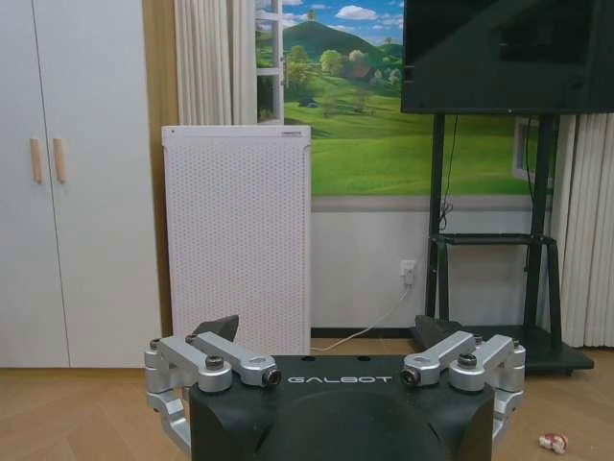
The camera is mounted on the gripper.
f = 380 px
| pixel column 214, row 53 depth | 1699 millimeters |
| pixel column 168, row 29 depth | 1621 millimeters |
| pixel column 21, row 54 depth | 1385 millimeters |
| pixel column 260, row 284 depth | 1484 millimeters |
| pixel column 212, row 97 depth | 1727 millimeters |
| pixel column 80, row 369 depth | 1679 millimeters |
